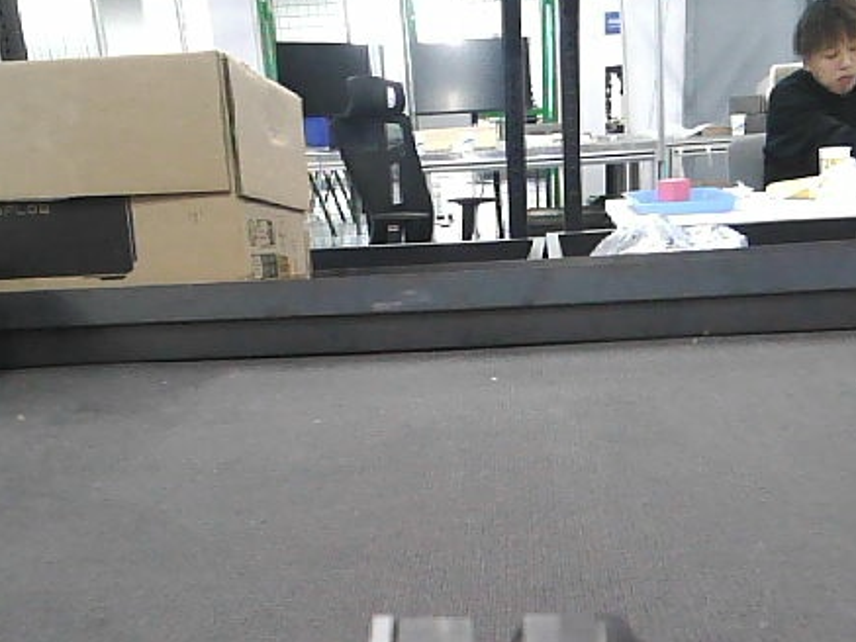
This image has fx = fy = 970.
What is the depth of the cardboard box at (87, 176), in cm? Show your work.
Real size ≈ 20.9 cm
Endpoints: (82, 60), (92, 285)
Apparent size = √((92 − 82)² + (285 − 60)²) = 225 px
Distance from the camera = focal length × real size ÷ apparent size = 970 × 20.9 ÷ 225 = 90.1 cm
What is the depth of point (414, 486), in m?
0.61
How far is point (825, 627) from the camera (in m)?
0.42
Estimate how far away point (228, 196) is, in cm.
93.9
